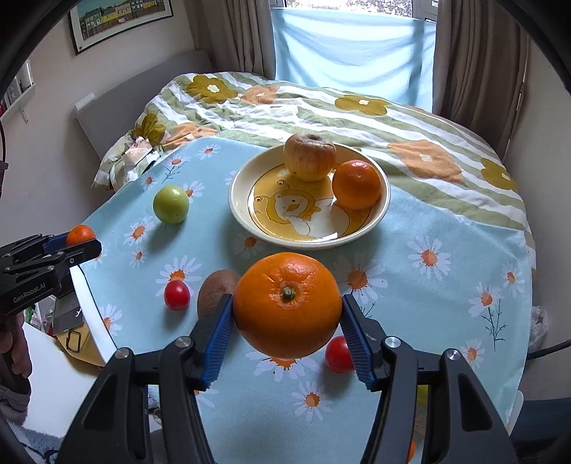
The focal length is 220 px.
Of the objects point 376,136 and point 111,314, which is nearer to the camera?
point 111,314

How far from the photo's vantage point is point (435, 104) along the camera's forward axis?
895 mm

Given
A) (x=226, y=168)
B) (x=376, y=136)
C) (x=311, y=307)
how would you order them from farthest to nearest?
(x=376, y=136) → (x=226, y=168) → (x=311, y=307)

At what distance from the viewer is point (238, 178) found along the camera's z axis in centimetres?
28.1

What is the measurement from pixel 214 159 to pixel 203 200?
0.116 meters

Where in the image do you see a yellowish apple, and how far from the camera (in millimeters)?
(309, 157), 252 millimeters

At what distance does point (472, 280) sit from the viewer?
0.633ft

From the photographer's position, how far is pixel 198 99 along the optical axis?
0.960 metres

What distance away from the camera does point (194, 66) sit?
43.16 inches

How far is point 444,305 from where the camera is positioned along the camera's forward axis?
0.185 m

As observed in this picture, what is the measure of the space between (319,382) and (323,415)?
0.108 ft

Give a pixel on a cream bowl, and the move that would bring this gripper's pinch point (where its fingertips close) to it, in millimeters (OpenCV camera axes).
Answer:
(306, 245), offset (18, -35, 76)

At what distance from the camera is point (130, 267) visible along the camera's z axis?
0.848 feet

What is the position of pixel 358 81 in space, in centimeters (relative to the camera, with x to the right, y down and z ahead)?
(48.3, -109.5, 111.5)

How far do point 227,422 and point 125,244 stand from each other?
29.8 centimetres

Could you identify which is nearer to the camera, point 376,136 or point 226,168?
point 226,168

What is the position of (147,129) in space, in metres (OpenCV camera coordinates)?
(-0.725, -0.598, 0.863)

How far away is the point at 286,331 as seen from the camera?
0.089 m

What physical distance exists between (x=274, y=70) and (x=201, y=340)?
180.9 cm
